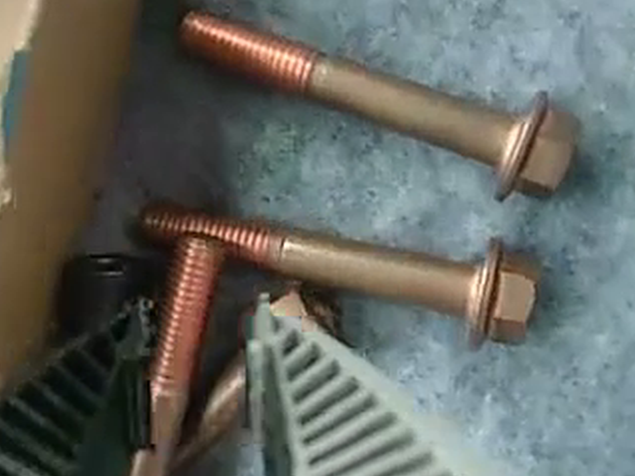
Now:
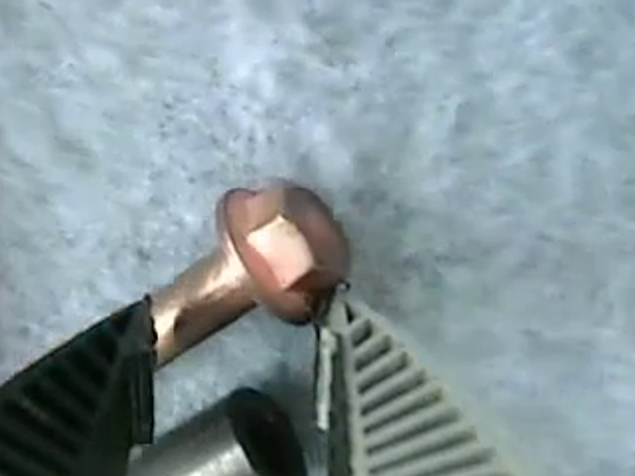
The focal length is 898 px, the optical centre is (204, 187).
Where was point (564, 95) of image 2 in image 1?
out of view
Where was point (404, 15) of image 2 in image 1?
[599, 474]
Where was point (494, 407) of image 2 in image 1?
out of view
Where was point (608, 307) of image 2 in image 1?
out of view
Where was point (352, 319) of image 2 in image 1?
on the gripper
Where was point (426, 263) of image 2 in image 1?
out of view
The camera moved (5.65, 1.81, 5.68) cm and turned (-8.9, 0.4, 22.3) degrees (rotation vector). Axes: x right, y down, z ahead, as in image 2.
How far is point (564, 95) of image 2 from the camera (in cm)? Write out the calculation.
In image 1: out of view, so can't triangulate
Depth: about 11.7 cm
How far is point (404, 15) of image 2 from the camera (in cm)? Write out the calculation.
In image 1: (599, 474)
Lens distortion: small
With the camera's turn undone = (599, 474) rotated by (8.9, -0.4, -22.3) degrees = (634, 166)
Parallax in x = 634 - 404 = 230 px
Pixels from centre = 634 - 204 = 430 px
Depth = (focal length * move right - pixels from centre * move ahead) / parallax = (898 * 5.65 - 430 * 5.68) / 230 = (5073.7 - 2442.4) / 230 = 2631.3 / 230 = 11.4 cm
